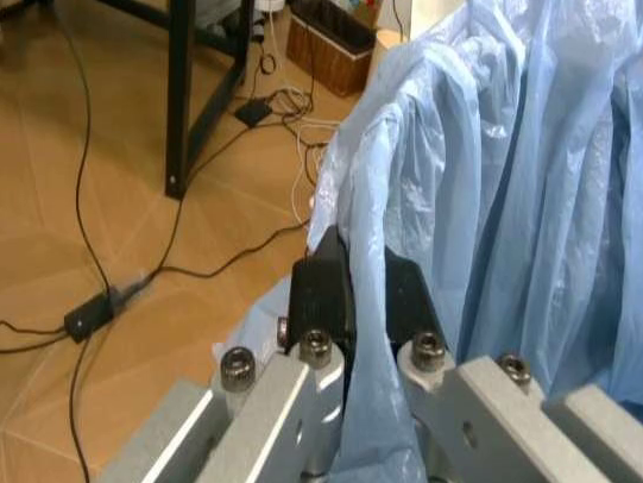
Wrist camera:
Input: Depth of the surface at (497, 244) from the viewer? A rough figure will do.
Output: 0.16m
Input: Which is farther away in this picture, the surface at (510, 245) or the surface at (163, 174)?
Output: The surface at (163, 174)
Input: how far is it the surface at (125, 182) to the surface at (163, 174)
A rough figure will do.
Output: 0.12m
Input: Measure the surface at (57, 438) to the surface at (90, 114), straight line. A rough figure will do.
Output: 0.92m
Input: Distance, the surface at (510, 245) to the surface at (610, 0)? A rough figure will do.
Output: 0.08m
Input: Which is closest to the camera between the surface at (610, 0) and the surface at (57, 438)?
Output: The surface at (610, 0)
